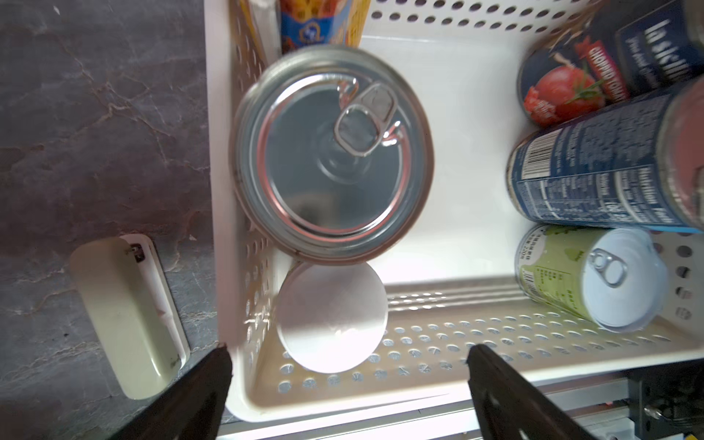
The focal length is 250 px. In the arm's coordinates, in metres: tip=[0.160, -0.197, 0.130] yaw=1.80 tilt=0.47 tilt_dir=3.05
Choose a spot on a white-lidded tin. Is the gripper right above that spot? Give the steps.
White-lidded tin: pixel (331, 316)
Spot straight below the gripper: (336, 308)
Error right in the image ≈ -0.002 m
Error up in the image ≈ -0.005 m
Image right, in the arm's axes = (cos(yaw), sin(yaw)) = (cos(1.80), sin(1.80)) = (-0.227, 0.974)
Image up, in the arm's axes = (-sin(yaw), cos(yaw)) = (-0.974, -0.227)
Move = error right * image right + error up * image up = -0.002 * (-0.227, 0.974) + (-0.005) * (-0.974, -0.227) = (0.005, -0.001) m
New position = tip + move = (0.160, -0.197) + (0.005, -0.001) = (0.165, -0.198) m
Length of the move = sqrt(0.005^2 + (-0.001)^2) = 0.005 m
Lined up (within 0.02 m)? 0.005 < 0.02, so yes
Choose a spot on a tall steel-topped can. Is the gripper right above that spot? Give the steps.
Tall steel-topped can: pixel (333, 152)
Spot straight below the gripper: (336, 308)
Error right in the image ≈ -0.004 m
Error up in the image ≈ 0.077 m
Image right, in the arm's axes = (cos(yaw), sin(yaw)) = (cos(1.80), sin(1.80)) = (-0.227, 0.974)
Image up, in the arm's axes = (-sin(yaw), cos(yaw)) = (-0.974, -0.227)
Move = error right * image right + error up * image up = -0.004 * (-0.227, 0.974) + 0.077 * (-0.974, -0.227) = (-0.074, -0.021) m
New position = tip + move = (0.160, -0.197) + (-0.074, -0.021) = (0.086, -0.218) m
Length of the move = sqrt((-0.074)^2 + (-0.021)^2) = 0.077 m
Lined up (within 0.02 m)? 0.077 >= 0.02, so no
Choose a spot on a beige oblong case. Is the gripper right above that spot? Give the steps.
Beige oblong case: pixel (126, 312)
Spot straight below the gripper: (336, 308)
Error right in the image ≈ -0.133 m
Error up in the image ≈ -0.008 m
Image right, in the arm's axes = (cos(yaw), sin(yaw)) = (cos(1.80), sin(1.80)) = (-0.227, 0.974)
Image up, in the arm's axes = (-sin(yaw), cos(yaw)) = (-0.974, -0.227)
Move = error right * image right + error up * image up = -0.133 * (-0.227, 0.974) + (-0.008) * (-0.974, -0.227) = (0.038, -0.128) m
New position = tip + move = (0.160, -0.197) + (0.038, -0.128) = (0.198, -0.325) m
Length of the move = sqrt(0.038^2 + (-0.128)^2) = 0.134 m
Lined up (within 0.02 m)? 0.134 >= 0.02, so no
